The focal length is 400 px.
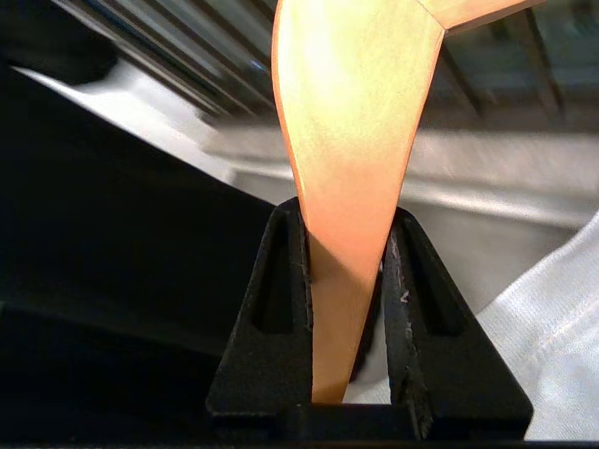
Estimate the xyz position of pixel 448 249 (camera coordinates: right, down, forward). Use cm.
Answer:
(36.1, 6.0, 97.0)

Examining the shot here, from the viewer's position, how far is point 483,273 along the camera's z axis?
35.41 inches

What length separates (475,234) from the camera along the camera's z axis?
93.5 centimetres

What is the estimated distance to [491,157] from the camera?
0.712 meters

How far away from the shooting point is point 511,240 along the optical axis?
34.70 inches

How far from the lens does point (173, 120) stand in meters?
1.323

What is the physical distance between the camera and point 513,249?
0.871 meters

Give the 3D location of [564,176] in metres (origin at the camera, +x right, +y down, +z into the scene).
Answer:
(0.407, -0.074, 0.605)

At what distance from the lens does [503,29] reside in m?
0.514

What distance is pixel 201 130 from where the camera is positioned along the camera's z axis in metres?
1.379

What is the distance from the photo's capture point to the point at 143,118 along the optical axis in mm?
1282

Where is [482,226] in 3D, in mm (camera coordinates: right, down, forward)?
(425, 4, 928)

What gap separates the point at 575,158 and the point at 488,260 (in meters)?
0.355
